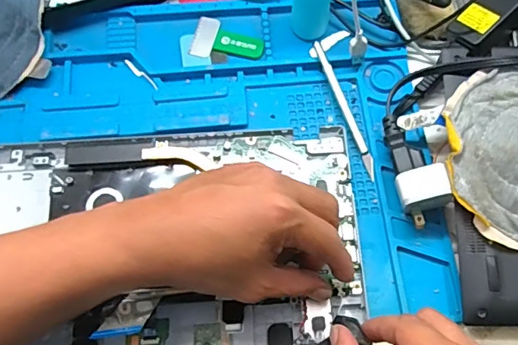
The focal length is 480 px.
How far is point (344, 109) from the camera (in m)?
0.414
